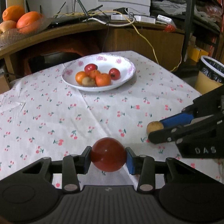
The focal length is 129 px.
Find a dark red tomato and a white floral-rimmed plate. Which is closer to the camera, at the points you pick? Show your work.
Dark red tomato: pixel (108, 154), depth: about 12.7 cm
White floral-rimmed plate: pixel (124, 64), depth: about 33.0 cm
Compare the depths: 12.7 < 33.0
Answer: dark red tomato
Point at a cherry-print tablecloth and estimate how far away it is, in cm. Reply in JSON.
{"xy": [55, 110], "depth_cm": 25.2}
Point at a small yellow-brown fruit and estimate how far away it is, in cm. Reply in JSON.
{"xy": [154, 126], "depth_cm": 17.2}
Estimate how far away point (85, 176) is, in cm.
16.3
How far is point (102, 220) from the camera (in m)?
0.038
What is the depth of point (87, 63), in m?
0.356
